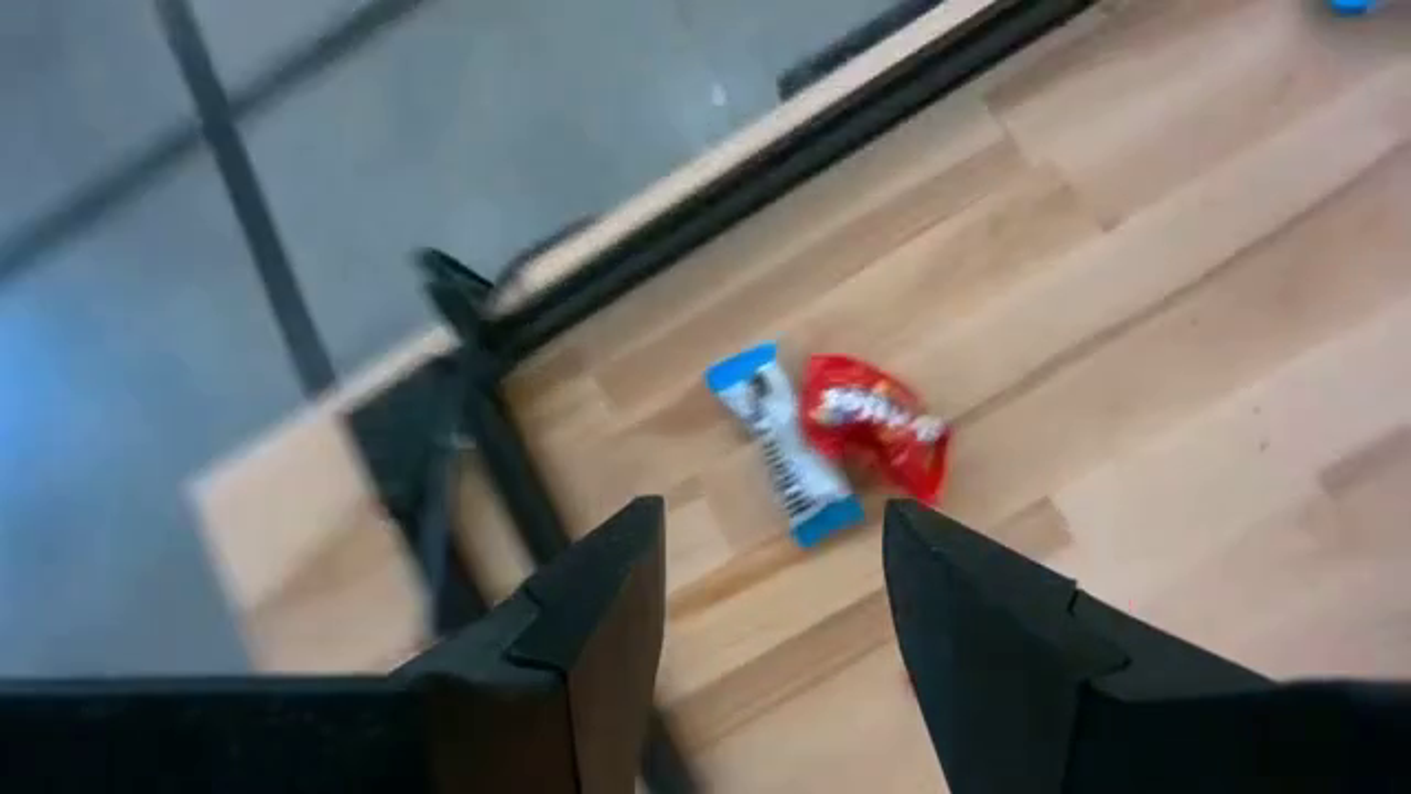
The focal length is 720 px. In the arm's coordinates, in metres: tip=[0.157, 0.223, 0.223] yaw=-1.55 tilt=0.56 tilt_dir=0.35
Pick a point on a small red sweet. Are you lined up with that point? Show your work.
Small red sweet: at (865, 415)
Where the gripper would land: (833, 529)
Error right in the image ~ 0.015 m
Error up in the image ~ 0.047 m
Image right, in the arm's axes = (cos(yaw), sin(yaw)) = (cos(-1.55), sin(-1.55)) = (0.021, -1.000)
Image up, in the arm's axes = (-sin(yaw), cos(yaw)) = (1.000, 0.021)
Move = error right * image right + error up * image up = 0.015 * (0.021, -1.000) + 0.047 * (1.000, 0.021) = (0.047, -0.014) m
Goal = tip + move = (0.157, 0.223) + (0.047, -0.014) = (0.204, 0.209) m
Length of the move = sqrt(0.047**2 + (-0.014)**2) = 0.049 m
Lined up (within 0.02 m)? 0.049 >= 0.02, so no
